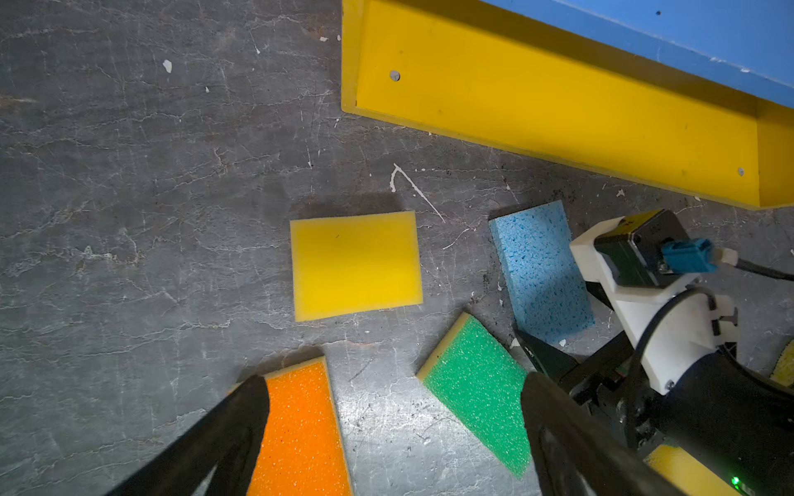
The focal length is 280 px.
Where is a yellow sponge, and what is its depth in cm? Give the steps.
Location: (354, 255)
Edge pixels: (293, 271), (418, 260)
Apparent size = √((418 - 293)² + (271 - 260)²) = 125 px
Actual size ≈ 9.6 cm
Distance from the camera = focal length · actual size / apparent size = 280 · 9.6 / 125 = 21.5 cm
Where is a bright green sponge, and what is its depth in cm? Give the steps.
Location: (469, 373)
Edge pixels: (463, 423), (520, 366)
Apparent size = √((520 - 463)² + (423 - 366)²) = 81 px
Actual size ≈ 6.7 cm
Distance from the camera = focal length · actual size / apparent size = 280 · 6.7 / 81 = 23.2 cm
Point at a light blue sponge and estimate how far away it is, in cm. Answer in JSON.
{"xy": [552, 311], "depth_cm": 26.0}
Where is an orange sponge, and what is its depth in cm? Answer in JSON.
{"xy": [302, 466], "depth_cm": 20.3}
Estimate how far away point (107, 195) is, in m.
0.212
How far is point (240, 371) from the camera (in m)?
0.218
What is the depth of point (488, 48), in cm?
27.7
